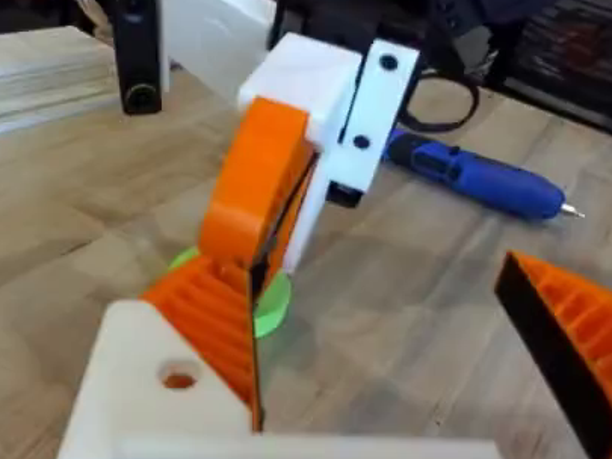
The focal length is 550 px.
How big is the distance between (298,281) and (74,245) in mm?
175

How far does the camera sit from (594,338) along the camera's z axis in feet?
0.460

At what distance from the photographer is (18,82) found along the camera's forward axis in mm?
525

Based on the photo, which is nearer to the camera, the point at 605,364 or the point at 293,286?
the point at 605,364

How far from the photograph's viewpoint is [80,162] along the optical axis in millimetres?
500

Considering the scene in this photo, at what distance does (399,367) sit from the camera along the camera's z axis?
38.3 cm

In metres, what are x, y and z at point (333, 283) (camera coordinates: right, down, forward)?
(0.021, 0.043, 0.439)

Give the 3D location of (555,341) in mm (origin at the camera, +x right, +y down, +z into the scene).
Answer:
(63, 29, 148)

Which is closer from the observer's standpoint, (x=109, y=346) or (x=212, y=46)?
(x=109, y=346)

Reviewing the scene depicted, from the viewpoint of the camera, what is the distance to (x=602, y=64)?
1683 millimetres

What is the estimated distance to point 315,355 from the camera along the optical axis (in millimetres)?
374

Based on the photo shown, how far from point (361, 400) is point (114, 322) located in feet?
0.867

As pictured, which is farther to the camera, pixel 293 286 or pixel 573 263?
pixel 573 263

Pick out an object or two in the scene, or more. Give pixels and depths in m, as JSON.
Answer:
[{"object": "white holder", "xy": [147, 409], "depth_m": 0.093}]

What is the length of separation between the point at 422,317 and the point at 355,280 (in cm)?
5.8

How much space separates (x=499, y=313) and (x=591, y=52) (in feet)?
4.967

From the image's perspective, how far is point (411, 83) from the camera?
0.236 metres

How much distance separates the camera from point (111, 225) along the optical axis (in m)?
0.434
